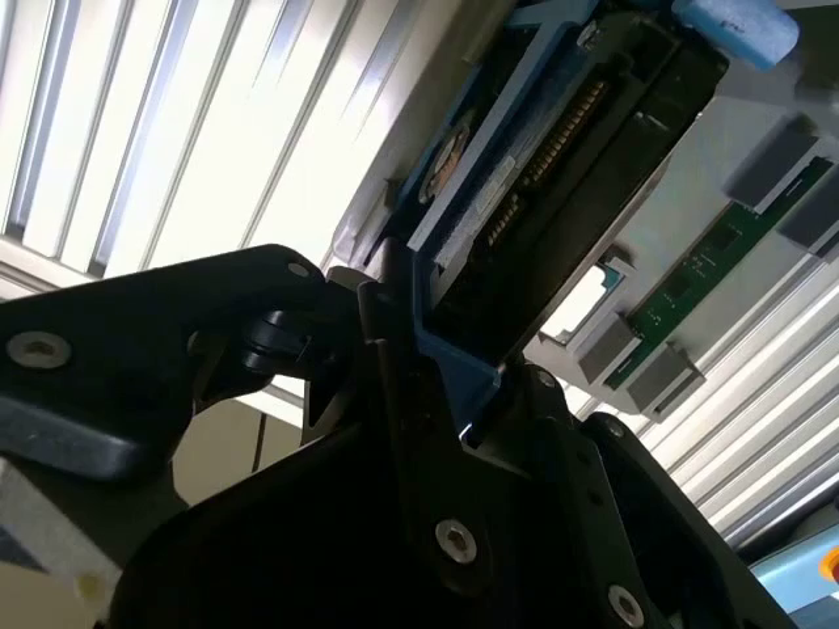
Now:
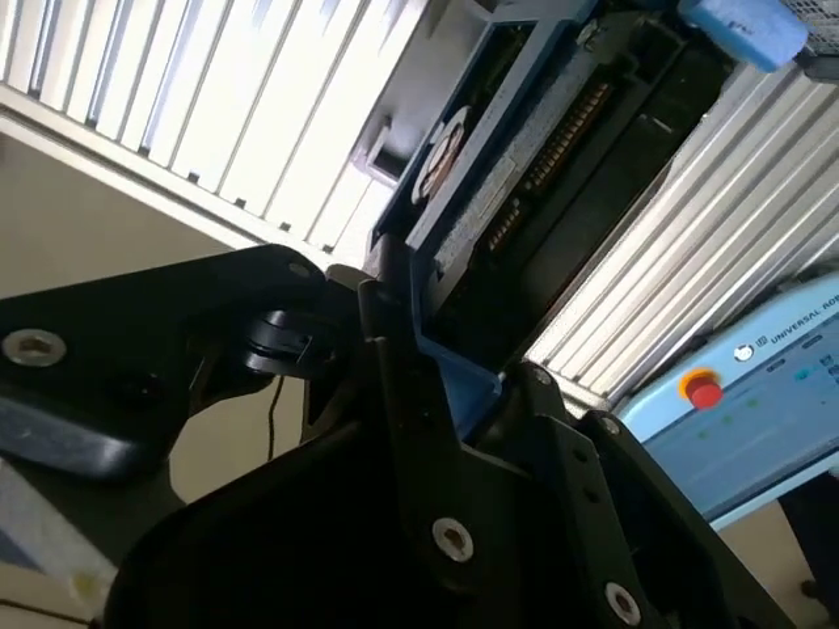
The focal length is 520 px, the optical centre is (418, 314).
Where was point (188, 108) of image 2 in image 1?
[75, 168]
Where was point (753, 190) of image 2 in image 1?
out of view
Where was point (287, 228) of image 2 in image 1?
hidden
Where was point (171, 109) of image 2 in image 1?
[48, 170]
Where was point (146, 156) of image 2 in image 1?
[18, 240]
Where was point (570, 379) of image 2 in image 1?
hidden
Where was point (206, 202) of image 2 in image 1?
hidden
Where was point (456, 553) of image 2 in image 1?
on the gripper
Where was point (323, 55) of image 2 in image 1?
[288, 86]
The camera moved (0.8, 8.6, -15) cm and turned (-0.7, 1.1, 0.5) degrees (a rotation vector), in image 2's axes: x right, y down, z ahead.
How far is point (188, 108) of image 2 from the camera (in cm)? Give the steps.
Match in image 1: (75, 168)
Lens distortion: small
With the camera's turn undone = (75, 168) rotated by (0.7, -1.1, -0.5) degrees = (58, 162)
Parallax in x = 58 - 188 = -130 px
Pixels from centre = 58 - 418 = -360 px
Depth = (focal length * move right - pixels from centre * move ahead) / parallax = (520 * 0.8 - (-360) * (-15)) / (-130) = (416 - 5400) / (-130) = -4984 / (-130) = 38.3 cm
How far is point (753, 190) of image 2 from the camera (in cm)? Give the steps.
Match in image 1: out of view, so can't triangulate
Depth by eye ~ 43.0 cm
